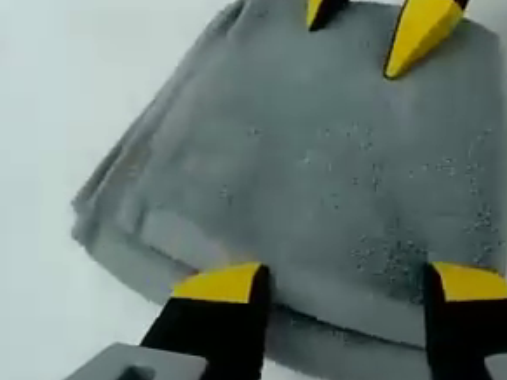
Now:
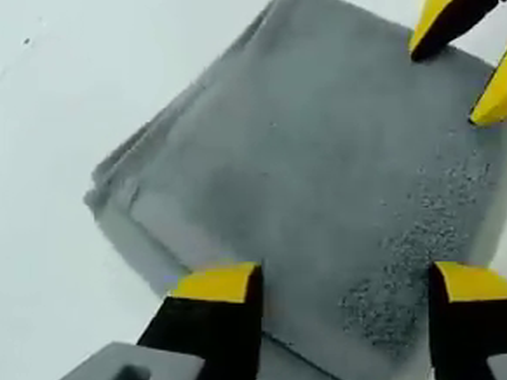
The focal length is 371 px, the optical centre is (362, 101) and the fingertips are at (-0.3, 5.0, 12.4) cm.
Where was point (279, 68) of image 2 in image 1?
[259, 53]
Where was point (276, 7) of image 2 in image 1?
out of view
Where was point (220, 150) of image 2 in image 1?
[212, 148]
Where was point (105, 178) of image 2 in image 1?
[91, 201]
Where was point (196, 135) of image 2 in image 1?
[180, 136]
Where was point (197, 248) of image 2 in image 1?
[198, 247]
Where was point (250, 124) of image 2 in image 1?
[239, 115]
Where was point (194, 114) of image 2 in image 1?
[172, 115]
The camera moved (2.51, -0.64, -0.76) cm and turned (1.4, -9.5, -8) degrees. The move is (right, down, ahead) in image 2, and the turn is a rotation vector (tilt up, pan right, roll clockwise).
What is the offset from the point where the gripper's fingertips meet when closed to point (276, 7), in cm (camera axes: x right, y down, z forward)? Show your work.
Same point in image 1: out of view, so can't triangulate
Depth by eye ≈ 21.7 cm
Right of the camera ≈ -5.3 cm
Down from the camera ≈ -5.7 cm
From the fingertips = (right, down, depth) - fingertips = (-5.3, -5.7, 21.7) - (-0.3, 5.0, 12.4) = (-5.0, -10.7, 9.3) cm
Between the fingers? no
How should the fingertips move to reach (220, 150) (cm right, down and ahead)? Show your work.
Same point in image 1: (212, 148)
Lens distortion: small
Without the rotation = (212, 148) rotated by (-1.4, 9.5, 8) degrees = (274, 138)
Shift in x = 274 - 220 = 54 px
Pixels from centre = 274 - 362 = -88 px
Depth = (focal length * move right - pixels from centre * move ahead) / shift = (371 * 2.51 - (-88) * (-0.76)) / 54 = (931.21 - 66.88) / 54 = 864.33 / 54 = 16.0 cm
Right of the camera ≈ -6.5 cm
Down from the camera ≈ 2.3 cm
From the fingertips = (right, down, depth) - fingertips = (-6.5, 2.3, 16.0) - (-0.3, 5.0, 12.4) = (-6.2, -2.7, 3.6) cm
Between the fingers? no
